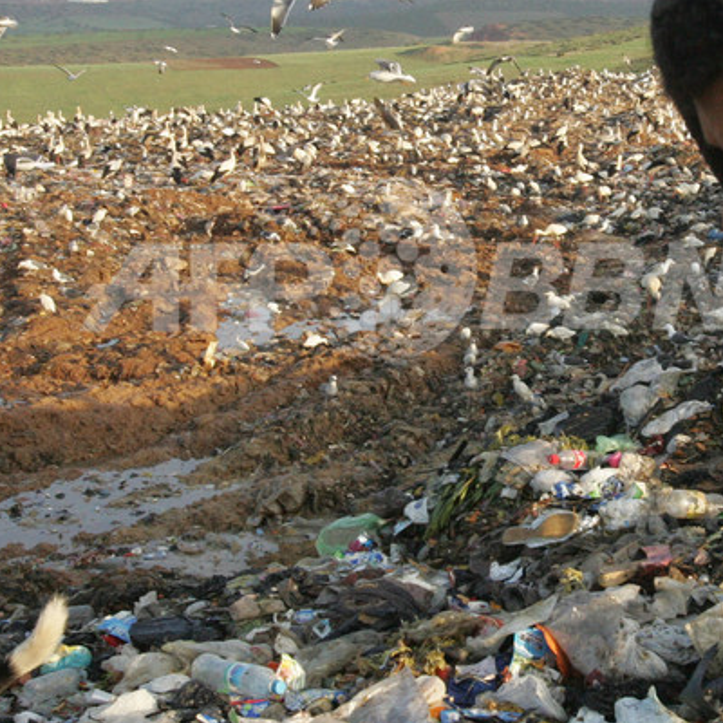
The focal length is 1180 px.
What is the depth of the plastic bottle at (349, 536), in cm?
562.5
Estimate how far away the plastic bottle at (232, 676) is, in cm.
392.4
